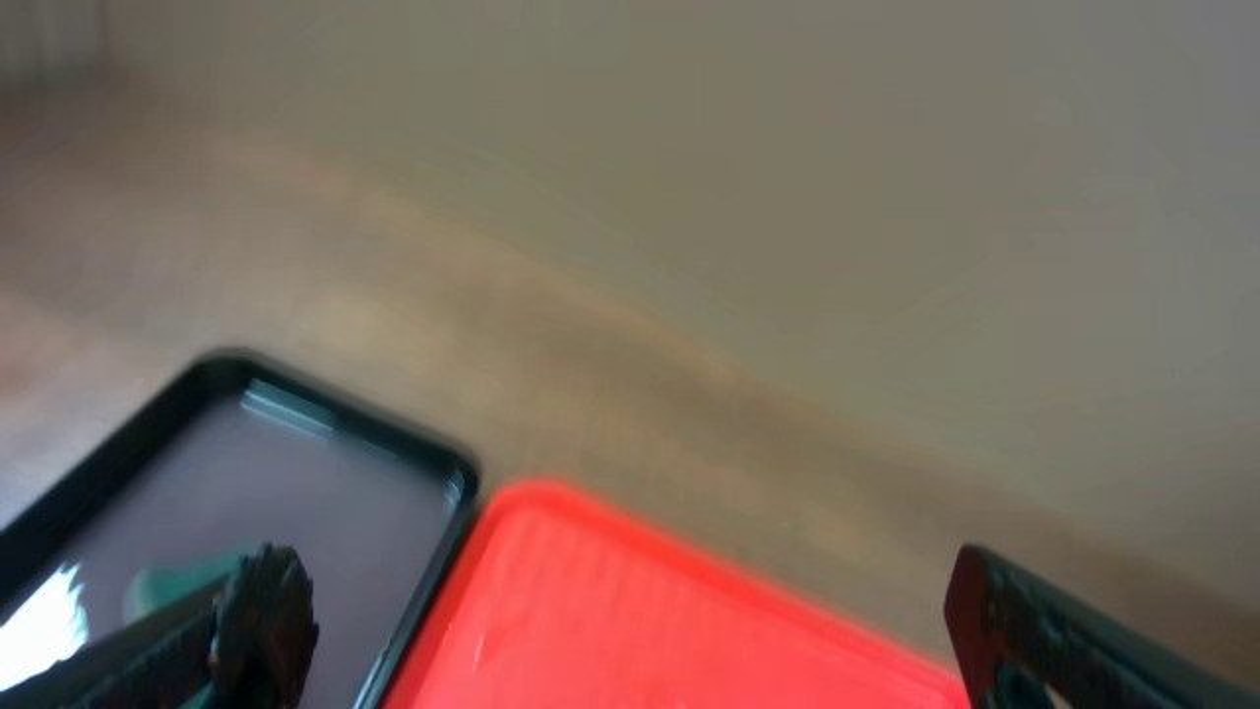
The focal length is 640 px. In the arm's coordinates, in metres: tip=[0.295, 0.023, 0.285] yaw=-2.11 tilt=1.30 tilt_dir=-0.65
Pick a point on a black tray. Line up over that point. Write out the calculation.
Black tray: pixel (256, 459)
Going straight down, the gripper lands: below the picture
Gap right in the picture ≈ -0.124 m
Gap up in the picture ≈ 0.190 m
Picture right, in the arm's axes = (cos(yaw), sin(yaw)) = (cos(-2.11), sin(-2.11)) = (-0.513, -0.858)
Picture up, in the arm's axes = (-sin(yaw), cos(yaw)) = (0.858, -0.513)
Move = gap right × picture right + gap up × picture up = -0.124 × (-0.513, -0.858) + 0.190 × (0.858, -0.513) = (0.227, 0.009) m
Target = tip + move = (0.295, 0.023) + (0.227, 0.009) = (0.522, 0.032) m
Distance to move = √(0.227² + 0.009²) = 0.227 m
Lined up already (within 0.02 m)? 0.227 ≥ 0.02, so no
